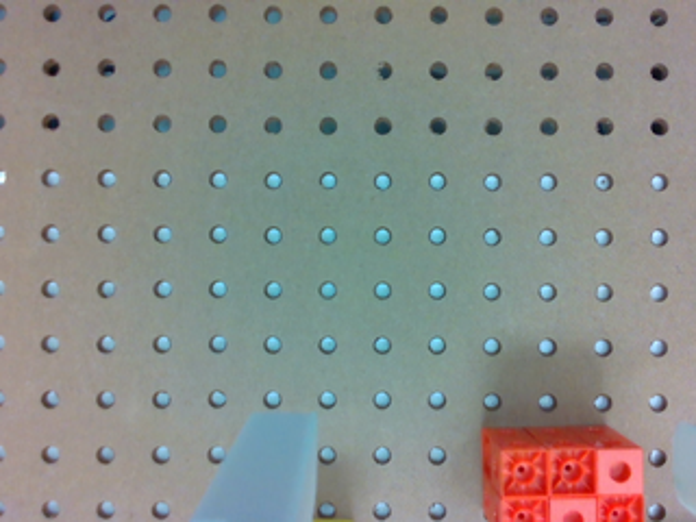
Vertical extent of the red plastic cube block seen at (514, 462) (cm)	3.7
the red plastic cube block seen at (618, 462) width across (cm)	1.9
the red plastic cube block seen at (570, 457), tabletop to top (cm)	3.8
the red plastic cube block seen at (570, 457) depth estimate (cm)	27.3
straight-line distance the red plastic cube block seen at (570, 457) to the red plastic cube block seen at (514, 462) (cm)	2.3
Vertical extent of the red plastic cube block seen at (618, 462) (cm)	3.9
